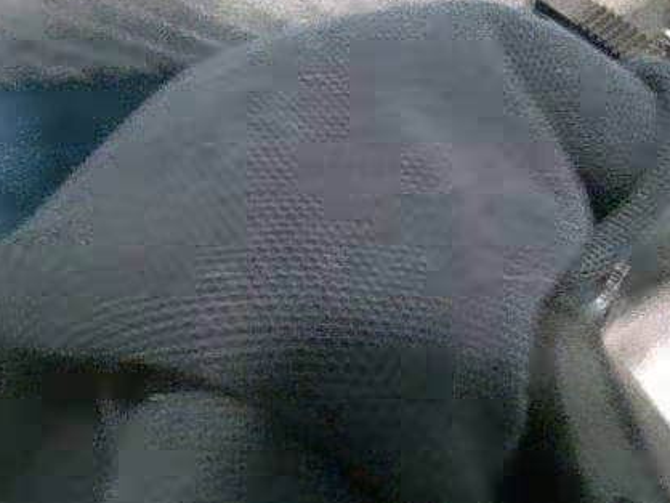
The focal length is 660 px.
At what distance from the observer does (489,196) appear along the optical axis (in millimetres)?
69

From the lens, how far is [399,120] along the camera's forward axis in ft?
0.23

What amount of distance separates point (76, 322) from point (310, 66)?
0.118 ft

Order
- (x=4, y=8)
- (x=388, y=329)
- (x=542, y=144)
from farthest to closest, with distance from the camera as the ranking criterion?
(x=4, y=8) > (x=542, y=144) > (x=388, y=329)

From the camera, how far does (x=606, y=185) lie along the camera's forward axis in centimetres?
9.3

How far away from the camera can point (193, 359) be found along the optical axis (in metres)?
0.06

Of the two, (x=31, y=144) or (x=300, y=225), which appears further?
(x=31, y=144)

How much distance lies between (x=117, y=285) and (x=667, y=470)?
56 millimetres

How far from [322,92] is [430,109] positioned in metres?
0.01

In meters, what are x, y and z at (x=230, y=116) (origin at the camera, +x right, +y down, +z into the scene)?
(-0.011, -0.014, 0.068)

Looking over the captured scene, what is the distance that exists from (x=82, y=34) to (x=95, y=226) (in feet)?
0.35

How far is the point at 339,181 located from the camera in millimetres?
64

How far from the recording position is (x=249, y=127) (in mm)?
67

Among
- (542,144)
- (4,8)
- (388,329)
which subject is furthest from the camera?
(4,8)

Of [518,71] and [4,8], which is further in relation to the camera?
[4,8]

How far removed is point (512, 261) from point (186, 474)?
1.47 inches

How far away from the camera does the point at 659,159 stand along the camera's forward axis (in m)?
0.09

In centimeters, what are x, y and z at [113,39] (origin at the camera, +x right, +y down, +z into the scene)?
(-5.5, -5.2, 15.9)

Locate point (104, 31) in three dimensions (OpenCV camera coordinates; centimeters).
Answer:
(-5.6, -5.3, 15.6)

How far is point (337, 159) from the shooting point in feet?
0.21

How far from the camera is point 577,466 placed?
0.06 metres

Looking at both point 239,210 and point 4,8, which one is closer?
point 239,210

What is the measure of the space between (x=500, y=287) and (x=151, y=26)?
0.425 ft
